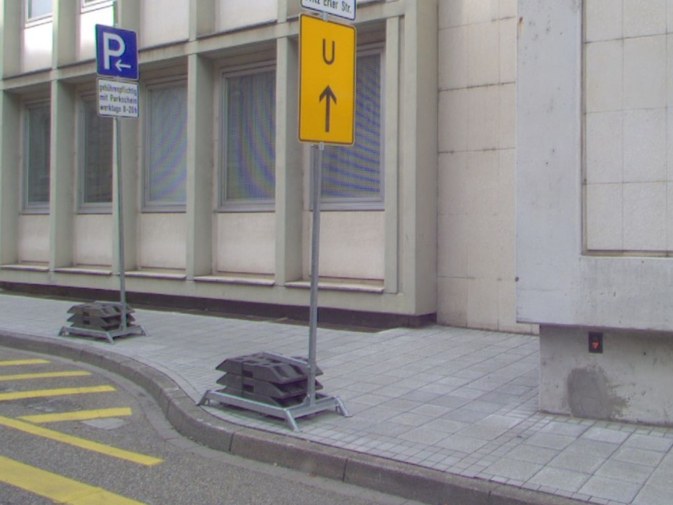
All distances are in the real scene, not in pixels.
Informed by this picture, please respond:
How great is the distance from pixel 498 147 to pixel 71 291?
29.7 feet

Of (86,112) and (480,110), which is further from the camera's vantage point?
(86,112)

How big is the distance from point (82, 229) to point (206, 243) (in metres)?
3.58

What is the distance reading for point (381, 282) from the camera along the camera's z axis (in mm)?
9852

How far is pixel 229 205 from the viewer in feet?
38.3

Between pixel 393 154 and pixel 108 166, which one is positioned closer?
pixel 393 154

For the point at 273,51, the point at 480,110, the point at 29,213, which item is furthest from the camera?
the point at 29,213

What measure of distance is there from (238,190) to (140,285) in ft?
7.68

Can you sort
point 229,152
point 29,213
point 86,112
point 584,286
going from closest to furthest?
point 584,286, point 229,152, point 86,112, point 29,213

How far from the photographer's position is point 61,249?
14237mm

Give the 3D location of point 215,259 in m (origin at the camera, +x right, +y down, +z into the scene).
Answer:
(-1.92, 0.11, 11.90)

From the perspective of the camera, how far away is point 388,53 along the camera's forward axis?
9.24m

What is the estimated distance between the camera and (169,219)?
1259cm

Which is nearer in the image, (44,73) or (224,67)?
(224,67)

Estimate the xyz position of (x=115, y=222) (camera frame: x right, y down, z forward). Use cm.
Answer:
(-382, -52, 1299)

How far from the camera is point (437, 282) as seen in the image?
941 cm

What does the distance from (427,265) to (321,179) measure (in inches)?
89.4

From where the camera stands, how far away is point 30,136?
15405 mm

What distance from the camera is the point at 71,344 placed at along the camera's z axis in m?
9.10

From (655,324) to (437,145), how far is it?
16.3 feet

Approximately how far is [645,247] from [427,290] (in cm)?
455

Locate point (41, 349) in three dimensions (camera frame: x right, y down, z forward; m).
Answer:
(-3.64, 1.15, 9.42)

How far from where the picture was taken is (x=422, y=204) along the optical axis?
914 cm
